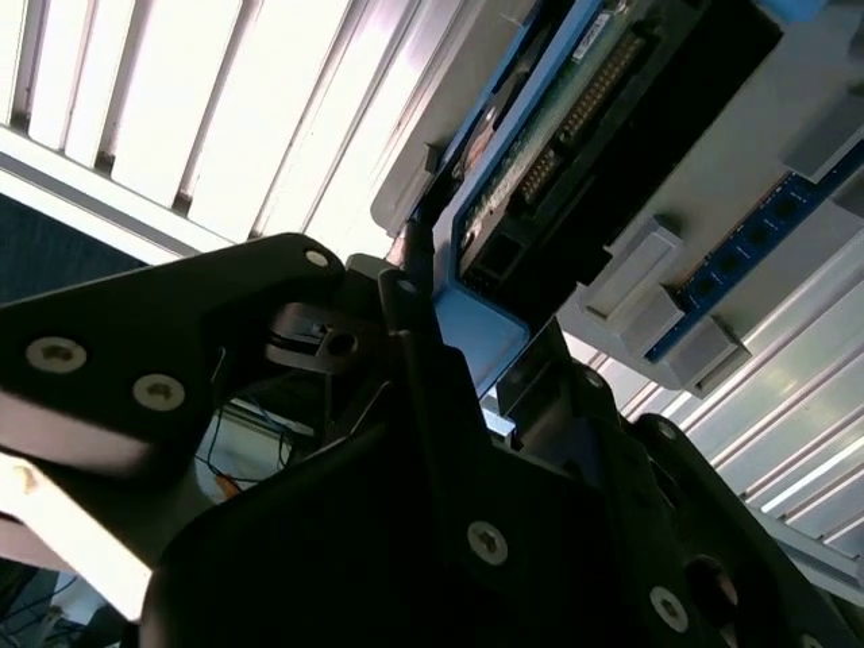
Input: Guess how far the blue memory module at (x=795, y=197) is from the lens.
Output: Around 229 mm.
